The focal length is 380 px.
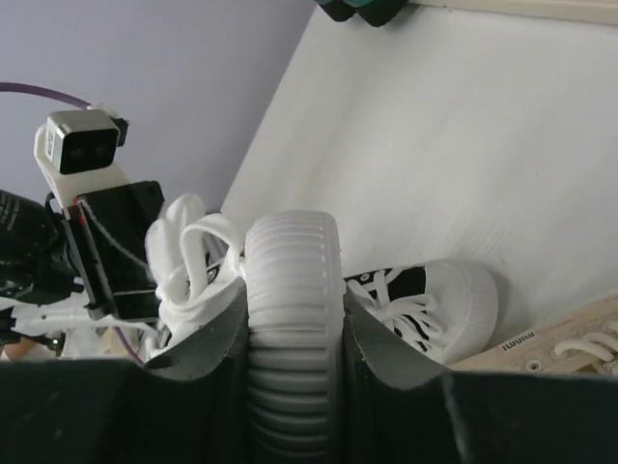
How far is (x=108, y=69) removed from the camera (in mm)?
641

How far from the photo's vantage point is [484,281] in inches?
11.79

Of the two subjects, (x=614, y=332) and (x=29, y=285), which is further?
(x=29, y=285)

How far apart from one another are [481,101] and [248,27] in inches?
19.80

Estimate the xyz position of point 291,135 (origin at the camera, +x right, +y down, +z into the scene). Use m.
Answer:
(-0.030, -0.170, 0.647)

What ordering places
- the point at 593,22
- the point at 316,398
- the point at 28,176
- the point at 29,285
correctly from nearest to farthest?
the point at 316,398 < the point at 593,22 < the point at 29,285 < the point at 28,176

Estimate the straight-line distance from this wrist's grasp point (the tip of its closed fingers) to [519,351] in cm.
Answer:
16.7

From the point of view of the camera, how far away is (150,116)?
2.321 feet

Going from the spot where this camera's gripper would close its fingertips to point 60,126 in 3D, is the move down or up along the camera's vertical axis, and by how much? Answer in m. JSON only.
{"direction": "up", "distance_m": 0.095}

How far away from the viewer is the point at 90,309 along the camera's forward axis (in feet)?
0.944

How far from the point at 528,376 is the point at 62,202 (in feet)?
1.043

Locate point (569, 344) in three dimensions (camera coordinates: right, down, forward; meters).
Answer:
(0.147, 0.062, 0.211)

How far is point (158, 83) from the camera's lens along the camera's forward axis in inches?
27.02

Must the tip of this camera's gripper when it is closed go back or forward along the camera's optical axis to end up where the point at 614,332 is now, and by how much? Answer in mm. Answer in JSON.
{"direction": "forward", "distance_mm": 58}

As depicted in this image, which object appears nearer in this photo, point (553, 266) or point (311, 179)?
point (553, 266)

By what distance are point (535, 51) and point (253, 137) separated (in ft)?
1.883

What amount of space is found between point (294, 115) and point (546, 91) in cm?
41.0

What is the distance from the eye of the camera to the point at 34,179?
67.3 cm

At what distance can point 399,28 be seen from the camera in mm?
494

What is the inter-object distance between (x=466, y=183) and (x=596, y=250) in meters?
0.125

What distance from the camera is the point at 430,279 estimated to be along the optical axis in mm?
321

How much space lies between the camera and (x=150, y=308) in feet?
0.917

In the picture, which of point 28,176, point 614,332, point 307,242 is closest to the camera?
point 307,242

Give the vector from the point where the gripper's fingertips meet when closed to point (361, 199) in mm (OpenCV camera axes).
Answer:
(70, -65, 326)

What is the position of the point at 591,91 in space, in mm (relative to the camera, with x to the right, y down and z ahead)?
(225, -115, 298)

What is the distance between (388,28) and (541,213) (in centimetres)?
34.2
